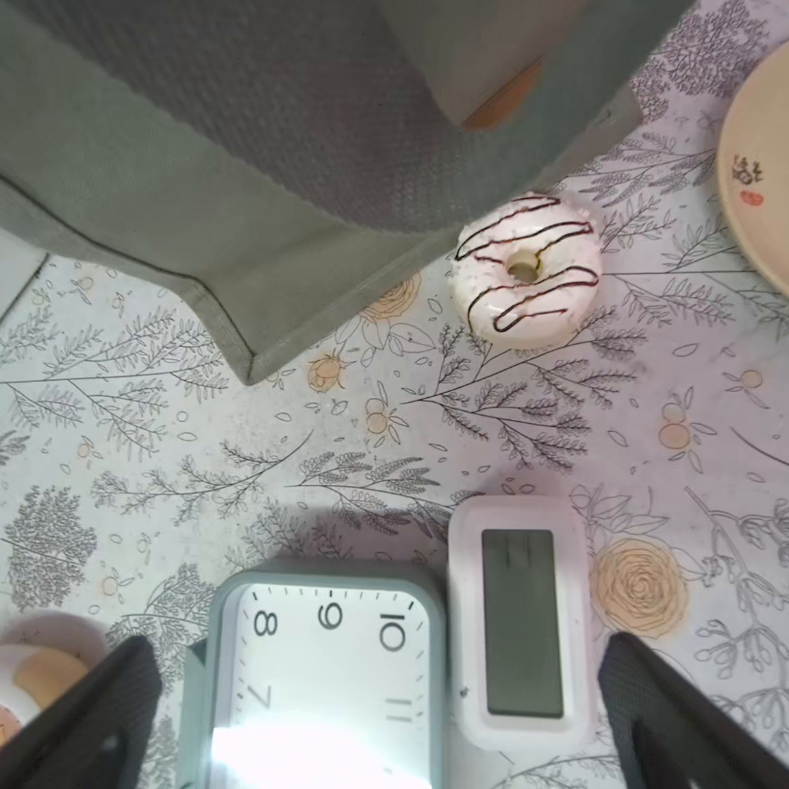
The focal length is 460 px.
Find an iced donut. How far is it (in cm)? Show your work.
Position in the image: (527, 266)
Edge pixels: (451, 283), (600, 259)
Size in the image = sqrt((600 - 451)^2 + (283 - 259)^2) = 151 px
True size: about 6.6 cm
Depth = focal length * true size / size in the image = 460 * 6.6 / 151 = 20.1 cm
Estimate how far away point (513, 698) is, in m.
0.180
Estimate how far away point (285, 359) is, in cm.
25.3
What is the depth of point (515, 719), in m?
0.178
